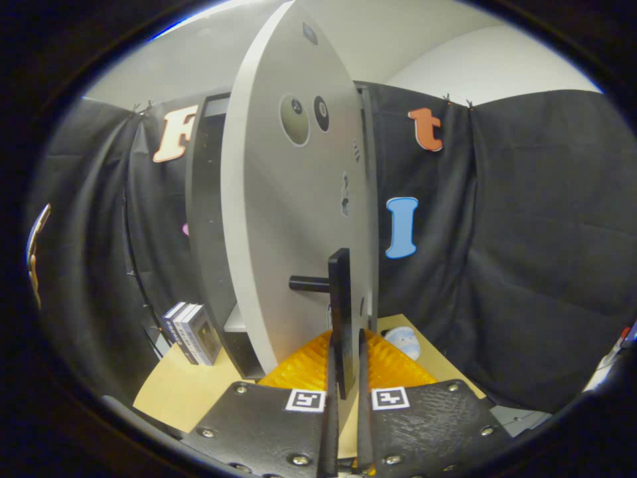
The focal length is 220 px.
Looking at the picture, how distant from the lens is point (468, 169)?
0.87 meters

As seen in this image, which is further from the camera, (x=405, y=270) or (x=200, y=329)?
(x=405, y=270)

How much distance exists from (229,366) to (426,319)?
102.6 centimetres

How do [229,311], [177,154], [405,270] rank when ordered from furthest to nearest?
1. [405,270]
2. [177,154]
3. [229,311]

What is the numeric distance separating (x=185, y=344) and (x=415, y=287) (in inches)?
42.36

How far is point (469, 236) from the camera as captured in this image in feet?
3.13

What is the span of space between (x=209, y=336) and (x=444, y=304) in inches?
46.79

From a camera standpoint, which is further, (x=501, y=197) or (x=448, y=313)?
(x=448, y=313)

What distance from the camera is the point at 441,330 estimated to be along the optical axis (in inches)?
41.81

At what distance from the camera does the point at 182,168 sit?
723 millimetres

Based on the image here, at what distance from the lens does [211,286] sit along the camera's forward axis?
0.43m

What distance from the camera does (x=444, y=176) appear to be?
35.05 inches

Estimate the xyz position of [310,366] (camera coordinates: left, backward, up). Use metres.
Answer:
(0.007, -0.094, -0.075)

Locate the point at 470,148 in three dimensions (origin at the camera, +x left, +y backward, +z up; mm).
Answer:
(-775, -844, 570)

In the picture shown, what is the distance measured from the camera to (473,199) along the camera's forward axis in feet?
2.99

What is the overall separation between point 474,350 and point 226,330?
1.29 m

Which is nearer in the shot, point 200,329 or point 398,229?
point 200,329

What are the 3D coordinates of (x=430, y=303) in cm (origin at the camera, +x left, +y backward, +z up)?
(-59.0, -99.8, -39.2)

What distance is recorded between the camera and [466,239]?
95.9cm

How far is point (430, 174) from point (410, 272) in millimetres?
558

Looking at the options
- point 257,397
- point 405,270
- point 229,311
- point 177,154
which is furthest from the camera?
point 405,270

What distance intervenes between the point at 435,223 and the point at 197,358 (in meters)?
1.23

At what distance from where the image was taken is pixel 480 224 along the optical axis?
0.89 metres
